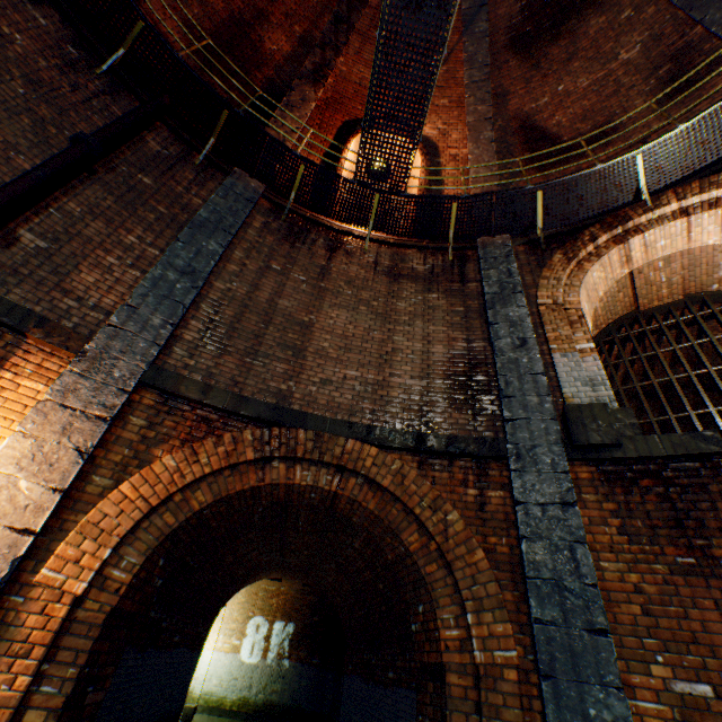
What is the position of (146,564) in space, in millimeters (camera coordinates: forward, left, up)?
(3717, 2213, -2097)

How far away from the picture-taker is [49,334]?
13.5 ft

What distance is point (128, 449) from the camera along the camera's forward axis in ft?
13.4

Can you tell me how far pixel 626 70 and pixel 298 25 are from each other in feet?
26.4

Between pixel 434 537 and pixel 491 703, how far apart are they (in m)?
1.42

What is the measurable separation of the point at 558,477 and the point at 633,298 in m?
6.37

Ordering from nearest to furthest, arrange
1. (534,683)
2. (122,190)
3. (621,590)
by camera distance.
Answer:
(534,683), (621,590), (122,190)

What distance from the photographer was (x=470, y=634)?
3576 mm

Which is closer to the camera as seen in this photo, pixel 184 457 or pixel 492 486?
pixel 184 457

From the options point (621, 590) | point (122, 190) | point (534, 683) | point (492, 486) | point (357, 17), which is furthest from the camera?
point (357, 17)

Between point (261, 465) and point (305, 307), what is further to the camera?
point (305, 307)

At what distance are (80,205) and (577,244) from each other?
8.36 m

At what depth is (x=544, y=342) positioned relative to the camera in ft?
19.5

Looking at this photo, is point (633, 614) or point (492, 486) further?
point (492, 486)

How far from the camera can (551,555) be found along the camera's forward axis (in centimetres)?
385

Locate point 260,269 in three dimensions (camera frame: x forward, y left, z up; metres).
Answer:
(6.57, 1.84, 1.67)

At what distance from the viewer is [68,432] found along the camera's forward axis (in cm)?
372

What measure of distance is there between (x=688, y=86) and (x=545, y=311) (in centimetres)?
610

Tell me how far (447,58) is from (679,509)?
38.8 feet

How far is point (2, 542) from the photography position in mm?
3098

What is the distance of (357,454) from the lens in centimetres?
476

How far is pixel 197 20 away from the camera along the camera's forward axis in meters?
7.95

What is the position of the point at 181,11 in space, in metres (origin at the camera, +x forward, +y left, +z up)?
(7.68, 3.83, 7.43)
